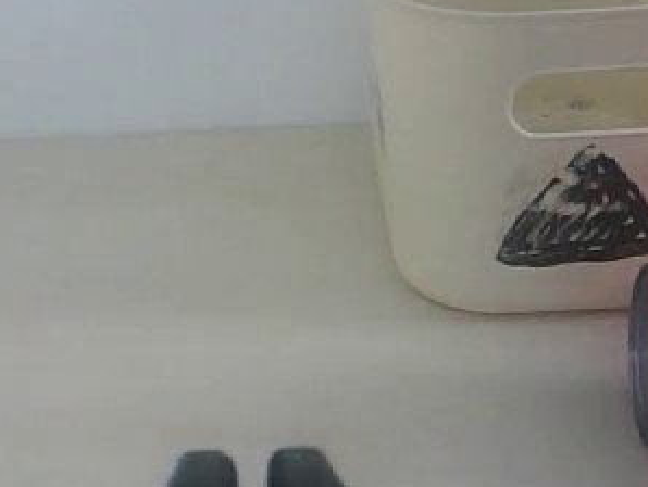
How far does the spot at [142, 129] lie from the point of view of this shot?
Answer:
Roughly 0.701 metres.
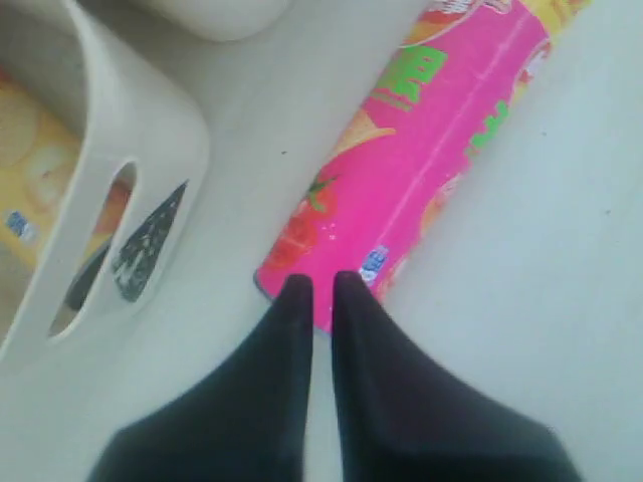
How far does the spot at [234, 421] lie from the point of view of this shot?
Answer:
Roughly 0.064 metres.
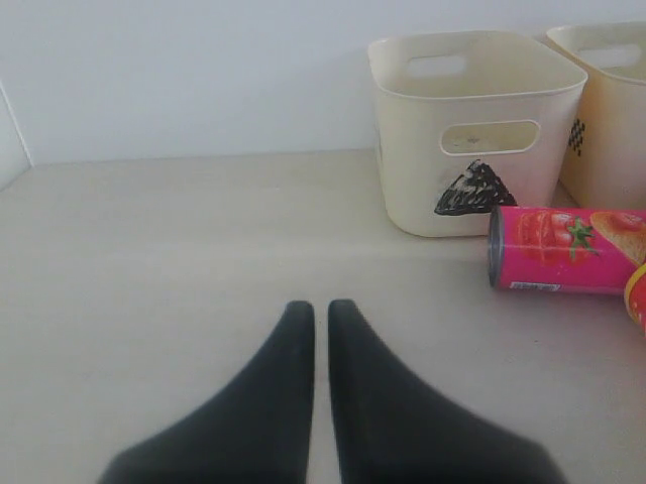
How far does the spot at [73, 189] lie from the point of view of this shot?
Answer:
Roughly 0.643 metres.
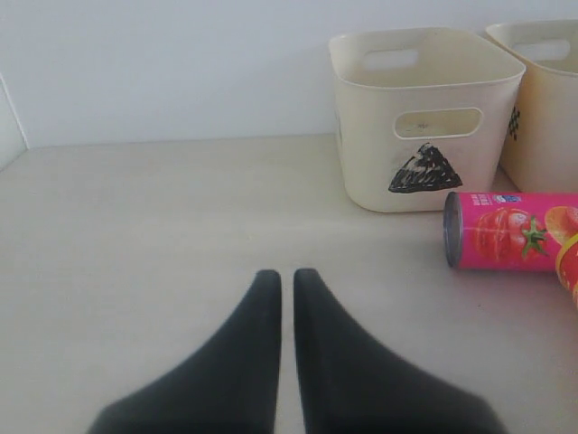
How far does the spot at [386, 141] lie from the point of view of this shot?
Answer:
Roughly 0.433 metres.
